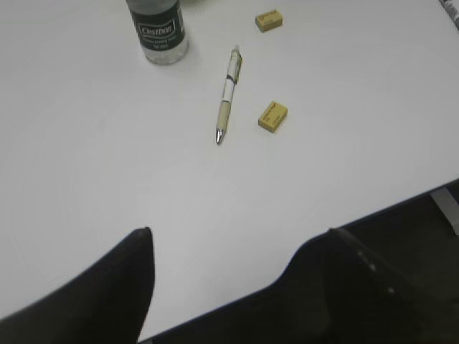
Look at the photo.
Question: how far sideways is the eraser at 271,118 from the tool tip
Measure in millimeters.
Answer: Right: 39 millimeters.

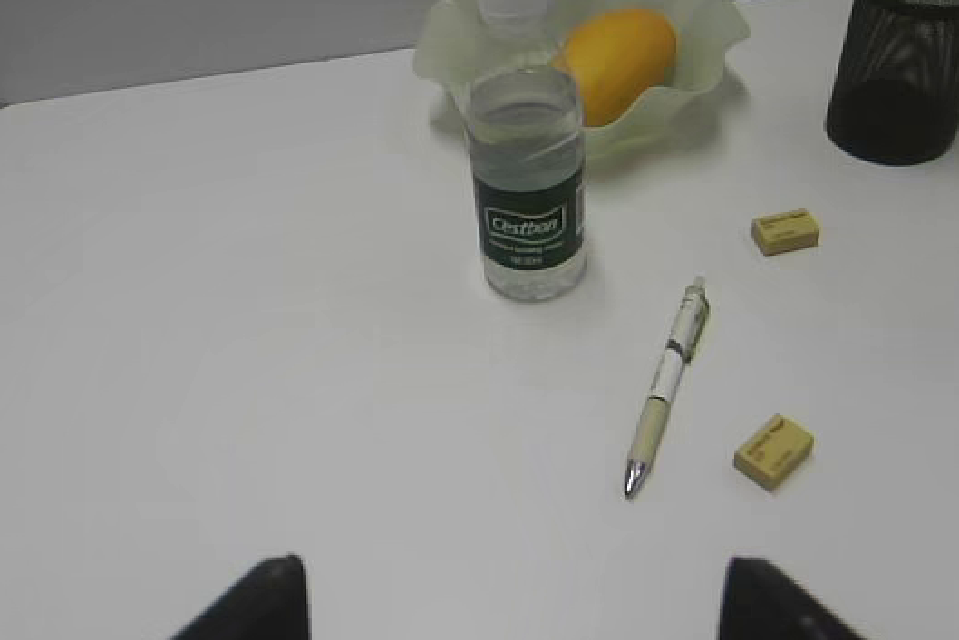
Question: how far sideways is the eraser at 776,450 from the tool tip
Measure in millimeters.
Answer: Right: 120 millimeters.

